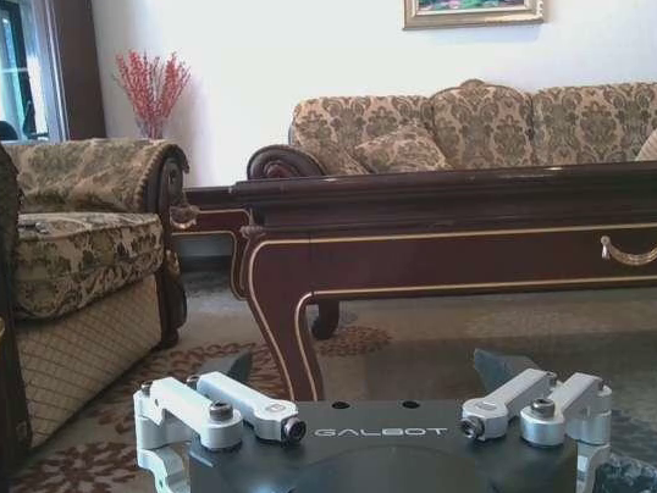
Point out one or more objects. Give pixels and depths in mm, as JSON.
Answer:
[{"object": "table", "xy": [460, 212], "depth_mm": 815}]

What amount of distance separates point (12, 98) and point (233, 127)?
1154 millimetres

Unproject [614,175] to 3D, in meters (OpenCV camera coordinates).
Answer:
(0.463, -0.115, 0.763)

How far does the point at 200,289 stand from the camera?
242.4 cm

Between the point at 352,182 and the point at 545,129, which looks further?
the point at 545,129

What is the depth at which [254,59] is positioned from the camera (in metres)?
2.85

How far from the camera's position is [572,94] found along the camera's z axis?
2.51 m

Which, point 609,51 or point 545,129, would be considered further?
point 609,51

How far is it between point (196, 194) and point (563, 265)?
5.346ft

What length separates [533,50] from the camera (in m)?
2.77

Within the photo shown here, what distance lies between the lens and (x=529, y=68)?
278.0 centimetres

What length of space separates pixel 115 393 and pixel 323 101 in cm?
185.1

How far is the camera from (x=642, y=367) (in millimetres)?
1192

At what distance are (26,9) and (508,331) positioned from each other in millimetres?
2776

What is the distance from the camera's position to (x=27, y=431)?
87.5 cm

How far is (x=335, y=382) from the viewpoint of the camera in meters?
1.23

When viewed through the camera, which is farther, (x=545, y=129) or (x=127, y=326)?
(x=545, y=129)

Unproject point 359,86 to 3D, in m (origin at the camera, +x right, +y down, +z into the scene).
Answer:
(0.185, -0.946, 2.841)
